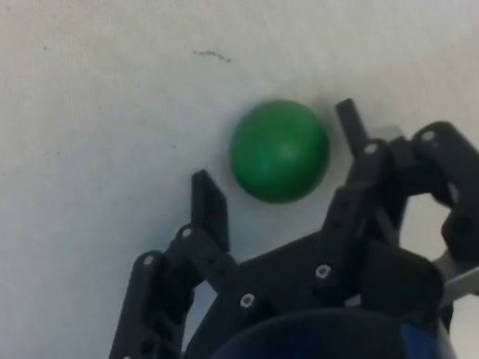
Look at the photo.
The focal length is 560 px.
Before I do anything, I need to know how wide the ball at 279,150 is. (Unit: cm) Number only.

4.3

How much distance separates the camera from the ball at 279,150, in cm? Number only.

23.5

